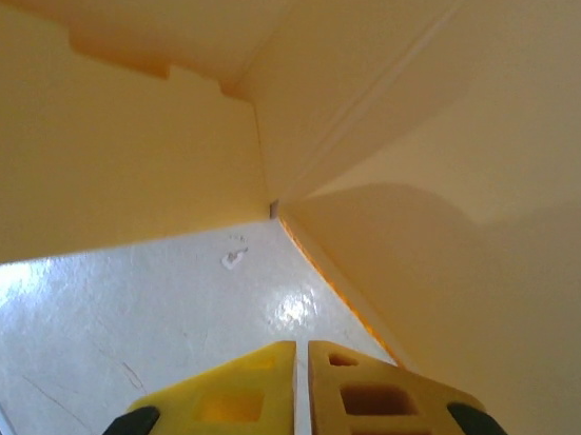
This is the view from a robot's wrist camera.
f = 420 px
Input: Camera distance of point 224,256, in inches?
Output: 5.5
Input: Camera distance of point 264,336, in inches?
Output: 5.3
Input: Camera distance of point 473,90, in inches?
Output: 3.9
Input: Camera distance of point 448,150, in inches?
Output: 4.1
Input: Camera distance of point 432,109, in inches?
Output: 4.1
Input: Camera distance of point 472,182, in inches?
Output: 4.0
